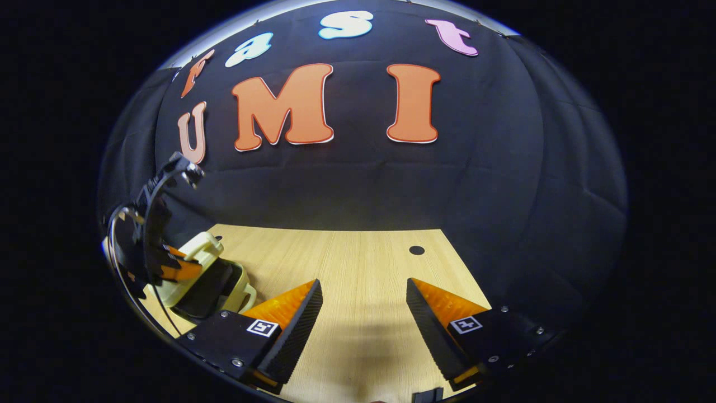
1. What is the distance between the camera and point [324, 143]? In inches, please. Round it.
20
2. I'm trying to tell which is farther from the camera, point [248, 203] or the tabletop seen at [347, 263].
point [248, 203]
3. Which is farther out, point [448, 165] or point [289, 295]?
point [448, 165]
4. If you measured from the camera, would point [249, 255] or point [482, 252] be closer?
point [249, 255]
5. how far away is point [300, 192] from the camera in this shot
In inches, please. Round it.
24
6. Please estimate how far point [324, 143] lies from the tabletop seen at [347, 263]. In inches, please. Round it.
17
